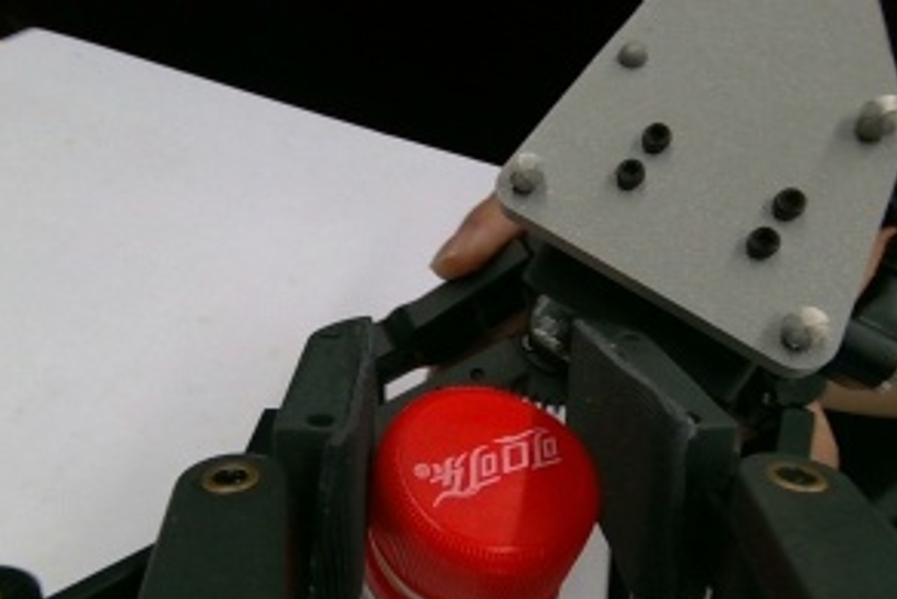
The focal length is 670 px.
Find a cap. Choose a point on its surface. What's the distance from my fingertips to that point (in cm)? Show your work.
Where the fingertips would meet: pixel (484, 413), depth ~ 11.4 cm
Cap: pixel (480, 499), depth ~ 8.8 cm
Forward = object depth - fingertip depth = 8.8 - 11.4 = -2.6 cm
Right of the fingertips ~ -0.3 cm
Down from the fingertips ~ 1.0 cm
Distance = sqrt(forward**2 + right**2 + down**2) = sqrt((-2.6)**2 + (-0.3)**2 + 1.0**2) = 2.8 cm
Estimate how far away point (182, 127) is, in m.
0.464
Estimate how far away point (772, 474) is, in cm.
7.3
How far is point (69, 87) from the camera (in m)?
0.467
